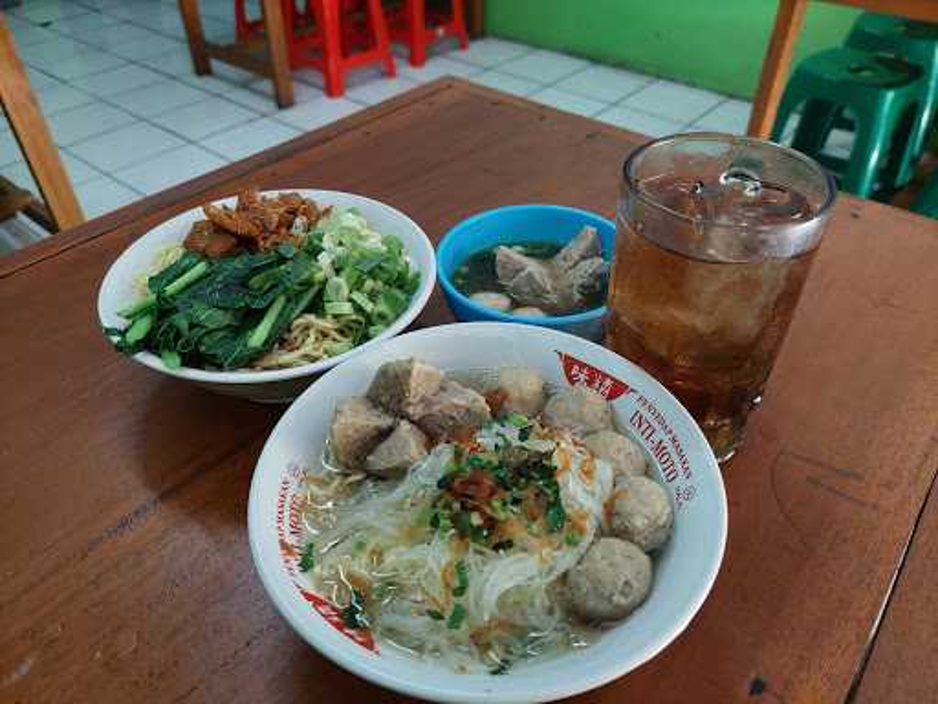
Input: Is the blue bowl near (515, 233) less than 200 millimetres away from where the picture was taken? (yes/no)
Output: no
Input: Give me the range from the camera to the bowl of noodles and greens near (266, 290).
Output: approx. 516 millimetres
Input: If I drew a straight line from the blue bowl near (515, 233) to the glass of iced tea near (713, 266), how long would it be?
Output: approx. 166 millimetres
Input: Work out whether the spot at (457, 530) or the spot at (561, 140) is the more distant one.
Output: the spot at (561, 140)
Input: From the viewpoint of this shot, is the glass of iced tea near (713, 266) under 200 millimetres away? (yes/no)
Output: no
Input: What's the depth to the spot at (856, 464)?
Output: approx. 476 millimetres
